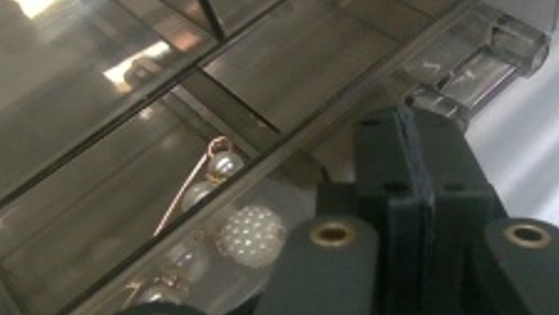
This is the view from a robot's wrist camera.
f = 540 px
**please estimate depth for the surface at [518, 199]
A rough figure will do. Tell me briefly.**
Around 142 millimeters.

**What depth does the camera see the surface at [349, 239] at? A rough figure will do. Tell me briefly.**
I'd estimate 77 millimeters.

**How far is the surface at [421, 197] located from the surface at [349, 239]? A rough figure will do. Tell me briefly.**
I get 14 millimeters.

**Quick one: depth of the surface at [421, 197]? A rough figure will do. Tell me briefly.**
The surface at [421, 197] sits about 82 millimeters away.

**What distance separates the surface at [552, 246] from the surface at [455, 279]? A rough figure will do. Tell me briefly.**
Best guess: 18 millimeters.

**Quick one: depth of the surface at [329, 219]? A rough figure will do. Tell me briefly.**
Roughly 82 millimeters from the viewpoint.

